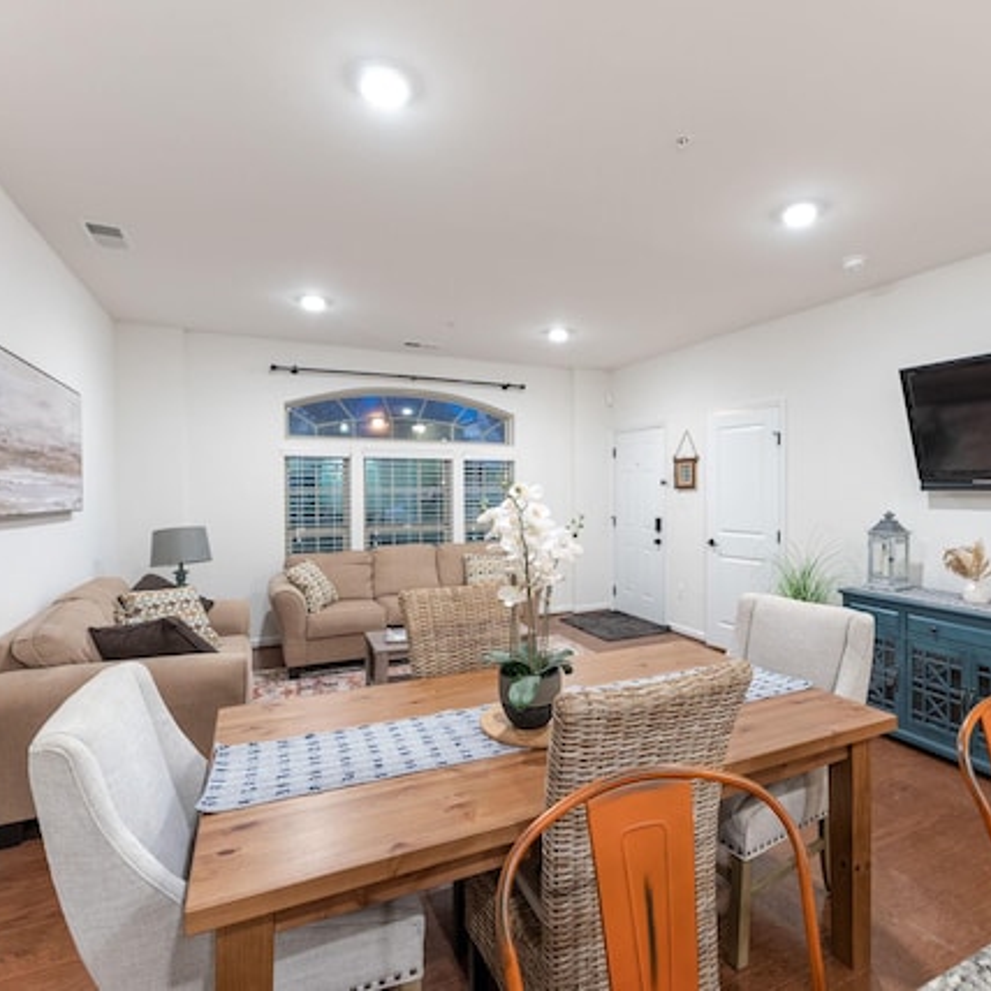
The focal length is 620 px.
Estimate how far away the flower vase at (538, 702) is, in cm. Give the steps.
Endpoints: (498, 687), (562, 687)
Real size: about 17.1 cm
Size in pixels = 562 - 498 = 64 px
Depth = focal length * real size / size in pixels = 620 * 17.1 / 64 = 165.7 cm
